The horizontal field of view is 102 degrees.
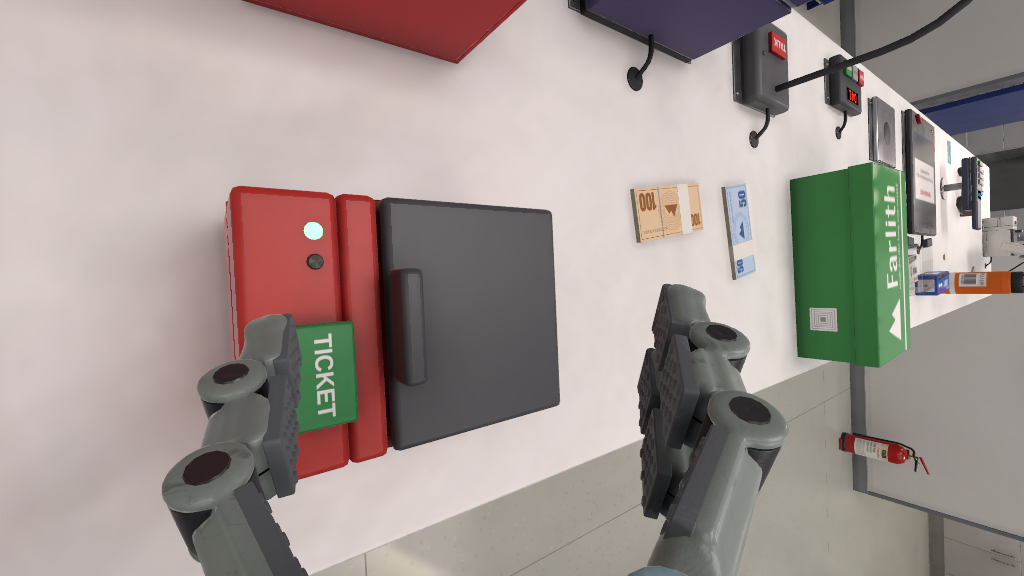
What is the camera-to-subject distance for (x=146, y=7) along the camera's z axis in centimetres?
24.5

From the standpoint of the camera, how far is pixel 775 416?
0.09m

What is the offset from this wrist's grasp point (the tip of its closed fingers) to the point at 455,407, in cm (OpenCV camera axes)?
(-2.3, 5.4, 10.4)

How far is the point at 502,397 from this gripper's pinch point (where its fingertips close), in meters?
0.14

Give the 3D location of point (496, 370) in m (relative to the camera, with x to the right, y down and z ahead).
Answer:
(-0.010, 0.052, 0.266)

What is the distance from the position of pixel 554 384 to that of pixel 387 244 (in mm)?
149

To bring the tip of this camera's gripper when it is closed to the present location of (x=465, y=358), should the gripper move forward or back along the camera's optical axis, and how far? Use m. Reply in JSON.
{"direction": "forward", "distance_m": 0.109}

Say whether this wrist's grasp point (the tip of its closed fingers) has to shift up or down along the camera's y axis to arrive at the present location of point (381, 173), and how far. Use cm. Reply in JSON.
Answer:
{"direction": "up", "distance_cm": 10.6}

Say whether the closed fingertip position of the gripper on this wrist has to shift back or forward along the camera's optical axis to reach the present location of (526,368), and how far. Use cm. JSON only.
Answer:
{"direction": "forward", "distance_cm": 13.6}

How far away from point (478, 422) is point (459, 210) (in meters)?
0.13

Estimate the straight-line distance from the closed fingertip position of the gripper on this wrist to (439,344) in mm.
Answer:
105

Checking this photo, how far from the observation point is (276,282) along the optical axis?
195 mm

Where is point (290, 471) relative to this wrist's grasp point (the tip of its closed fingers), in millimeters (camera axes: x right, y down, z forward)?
(-40, 25, -49)

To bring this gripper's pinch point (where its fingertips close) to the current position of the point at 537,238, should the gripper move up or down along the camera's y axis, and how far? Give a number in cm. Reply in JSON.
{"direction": "up", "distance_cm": 5.1}

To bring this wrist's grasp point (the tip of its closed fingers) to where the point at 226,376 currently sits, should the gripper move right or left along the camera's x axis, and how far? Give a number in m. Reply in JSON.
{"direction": "left", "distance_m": 0.060}

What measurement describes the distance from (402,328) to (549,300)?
116 mm

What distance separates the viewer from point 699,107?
23.21 inches

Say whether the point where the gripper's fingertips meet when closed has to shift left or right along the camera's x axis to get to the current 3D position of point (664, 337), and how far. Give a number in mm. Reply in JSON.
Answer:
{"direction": "right", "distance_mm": 55}

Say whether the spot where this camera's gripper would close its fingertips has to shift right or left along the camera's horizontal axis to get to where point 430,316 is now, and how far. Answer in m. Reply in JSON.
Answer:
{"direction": "left", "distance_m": 0.036}

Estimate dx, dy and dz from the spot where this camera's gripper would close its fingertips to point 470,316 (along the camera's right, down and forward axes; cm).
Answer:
(-1.4, 0.0, 11.1)
